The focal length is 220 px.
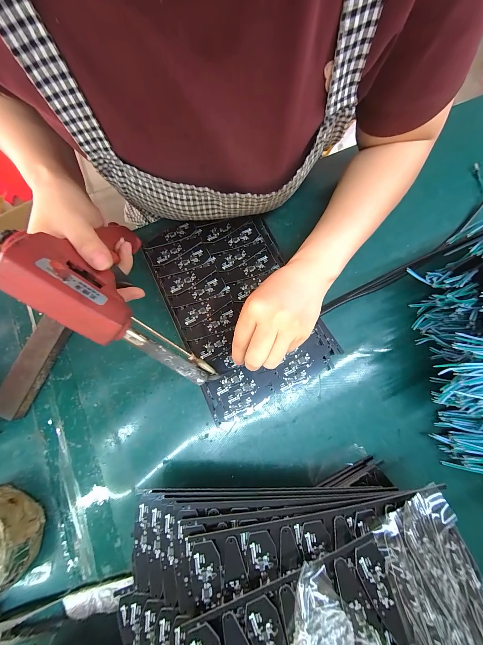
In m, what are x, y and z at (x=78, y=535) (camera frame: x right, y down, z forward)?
(-0.162, 0.212, 0.222)

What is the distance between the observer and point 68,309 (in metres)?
0.152

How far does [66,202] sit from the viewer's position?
0.592 ft

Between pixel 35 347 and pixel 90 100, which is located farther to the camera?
pixel 35 347

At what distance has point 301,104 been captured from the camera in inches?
6.51

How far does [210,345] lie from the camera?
0.835 ft

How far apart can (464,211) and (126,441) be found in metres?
0.520

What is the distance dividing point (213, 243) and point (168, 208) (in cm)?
6.9

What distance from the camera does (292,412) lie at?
0.818 ft

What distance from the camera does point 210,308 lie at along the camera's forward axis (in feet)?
0.866

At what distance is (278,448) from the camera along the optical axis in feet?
0.793

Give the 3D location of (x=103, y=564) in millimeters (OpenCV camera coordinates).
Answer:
(-133, 234, 215)

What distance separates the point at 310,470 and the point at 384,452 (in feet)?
0.268

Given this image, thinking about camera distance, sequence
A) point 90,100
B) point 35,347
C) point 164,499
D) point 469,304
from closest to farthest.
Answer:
point 90,100 < point 164,499 < point 469,304 < point 35,347

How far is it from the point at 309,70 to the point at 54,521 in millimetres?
445

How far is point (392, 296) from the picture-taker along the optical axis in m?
0.279

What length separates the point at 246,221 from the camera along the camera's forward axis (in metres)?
0.289

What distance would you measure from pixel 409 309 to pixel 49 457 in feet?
1.453

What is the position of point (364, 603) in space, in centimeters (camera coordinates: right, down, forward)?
(8.9, 20.2, 16.1)

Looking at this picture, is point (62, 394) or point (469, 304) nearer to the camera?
point (469, 304)

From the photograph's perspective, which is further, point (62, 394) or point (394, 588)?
point (62, 394)

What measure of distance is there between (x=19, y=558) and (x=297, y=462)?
0.269 meters

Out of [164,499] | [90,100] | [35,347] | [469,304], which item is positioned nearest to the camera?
[90,100]
